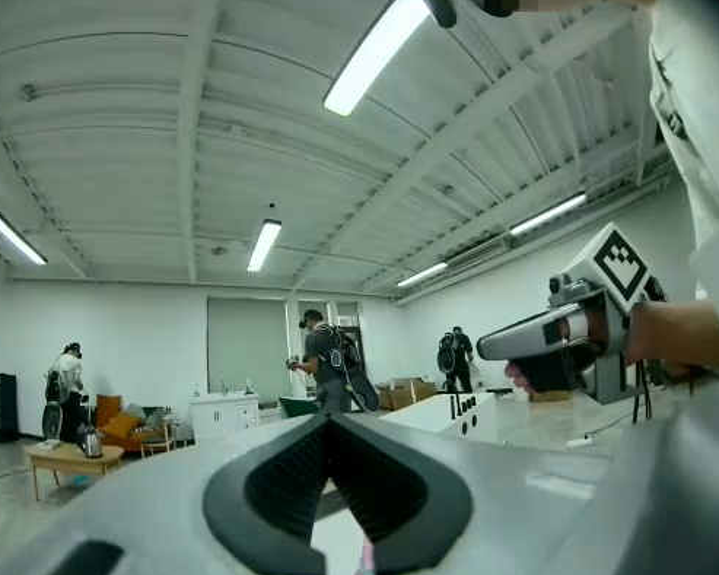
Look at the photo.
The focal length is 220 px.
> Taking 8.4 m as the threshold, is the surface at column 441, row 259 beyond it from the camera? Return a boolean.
False
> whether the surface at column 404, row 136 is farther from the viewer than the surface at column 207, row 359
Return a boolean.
False
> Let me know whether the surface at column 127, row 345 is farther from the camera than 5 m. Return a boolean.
False
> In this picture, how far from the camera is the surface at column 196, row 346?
2.96 m.
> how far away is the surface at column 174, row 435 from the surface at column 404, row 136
4.07 m.
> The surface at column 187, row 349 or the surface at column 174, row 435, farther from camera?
The surface at column 187, row 349.
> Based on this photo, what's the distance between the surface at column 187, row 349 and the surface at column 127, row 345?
1.00 m.
